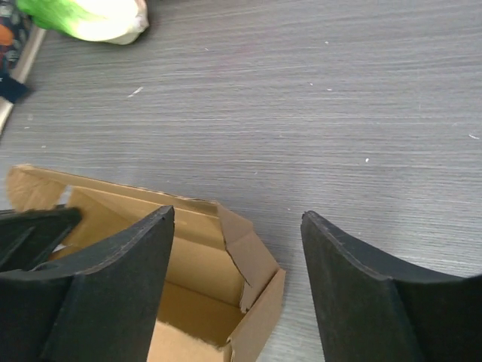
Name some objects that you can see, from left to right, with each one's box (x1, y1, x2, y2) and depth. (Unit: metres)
black plastic object: [0, 207, 81, 272], 0.226 m
green and white vegetable: [17, 0, 148, 44], 0.378 m

